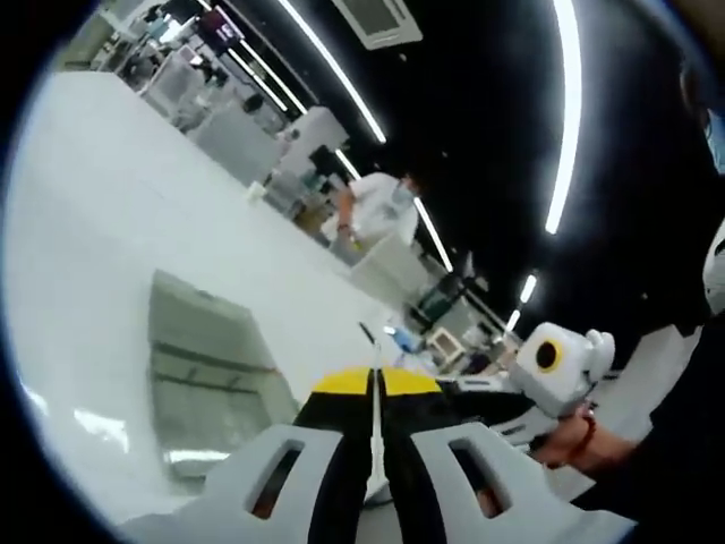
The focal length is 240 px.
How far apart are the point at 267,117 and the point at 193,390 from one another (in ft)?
20.01

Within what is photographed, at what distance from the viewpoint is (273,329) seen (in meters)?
0.40

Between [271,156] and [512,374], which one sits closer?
[512,374]

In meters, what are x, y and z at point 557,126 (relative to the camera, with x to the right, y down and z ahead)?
(1.812, -1.348, 1.530)

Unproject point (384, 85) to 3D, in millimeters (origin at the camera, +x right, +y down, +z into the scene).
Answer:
(187, -2783, 3003)

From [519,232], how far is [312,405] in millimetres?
4092

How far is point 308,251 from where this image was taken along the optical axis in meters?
1.09

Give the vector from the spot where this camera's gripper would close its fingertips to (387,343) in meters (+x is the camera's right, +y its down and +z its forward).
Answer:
(0.063, 0.262, 0.790)

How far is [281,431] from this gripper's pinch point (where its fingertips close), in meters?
0.07

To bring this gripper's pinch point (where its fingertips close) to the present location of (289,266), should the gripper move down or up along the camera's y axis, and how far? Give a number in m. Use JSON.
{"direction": "up", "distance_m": 0.043}

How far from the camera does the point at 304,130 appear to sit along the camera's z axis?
15.060 ft

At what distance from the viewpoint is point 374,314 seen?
1.14 m

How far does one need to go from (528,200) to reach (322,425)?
3.50 meters

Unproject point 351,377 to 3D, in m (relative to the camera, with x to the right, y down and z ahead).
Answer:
(-0.009, 0.049, 0.097)

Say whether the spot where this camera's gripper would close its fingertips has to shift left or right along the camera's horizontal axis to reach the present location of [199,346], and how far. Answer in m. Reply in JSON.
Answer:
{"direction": "left", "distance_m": 0.174}

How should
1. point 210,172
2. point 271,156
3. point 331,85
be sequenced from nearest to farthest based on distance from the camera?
1. point 210,172
2. point 271,156
3. point 331,85

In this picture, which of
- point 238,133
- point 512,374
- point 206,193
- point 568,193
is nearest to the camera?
point 512,374

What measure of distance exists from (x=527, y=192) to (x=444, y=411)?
11.167 ft

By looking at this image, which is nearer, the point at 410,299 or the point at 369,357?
the point at 369,357

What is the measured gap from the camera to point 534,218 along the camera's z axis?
2.83 metres

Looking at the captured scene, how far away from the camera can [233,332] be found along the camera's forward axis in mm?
267

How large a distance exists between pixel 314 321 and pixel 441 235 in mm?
5130

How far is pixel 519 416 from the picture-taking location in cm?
13.8

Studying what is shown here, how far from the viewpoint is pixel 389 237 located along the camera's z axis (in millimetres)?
1248

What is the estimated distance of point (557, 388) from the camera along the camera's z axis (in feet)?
0.41

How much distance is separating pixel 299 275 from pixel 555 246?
3562 mm

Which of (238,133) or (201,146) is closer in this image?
(201,146)
